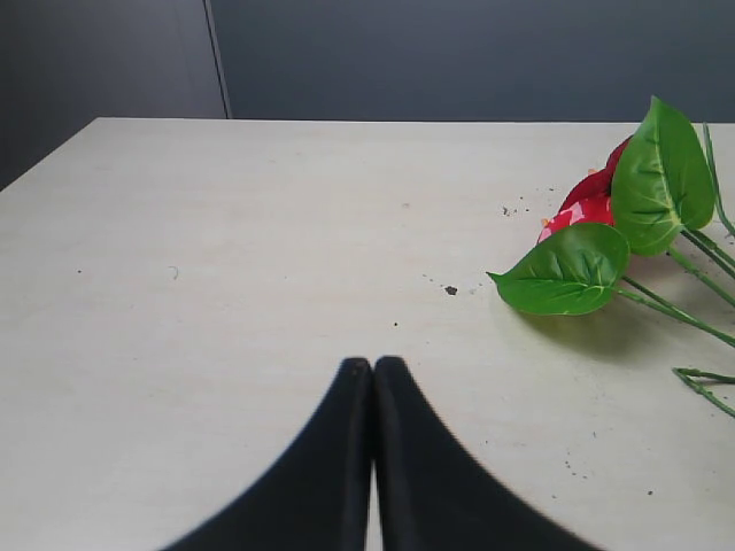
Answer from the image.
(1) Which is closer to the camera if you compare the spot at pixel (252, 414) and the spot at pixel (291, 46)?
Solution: the spot at pixel (252, 414)
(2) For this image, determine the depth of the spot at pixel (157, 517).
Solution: 27.3 cm
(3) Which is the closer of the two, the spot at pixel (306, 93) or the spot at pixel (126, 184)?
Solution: the spot at pixel (126, 184)
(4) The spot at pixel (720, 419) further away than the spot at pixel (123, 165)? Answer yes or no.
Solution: no
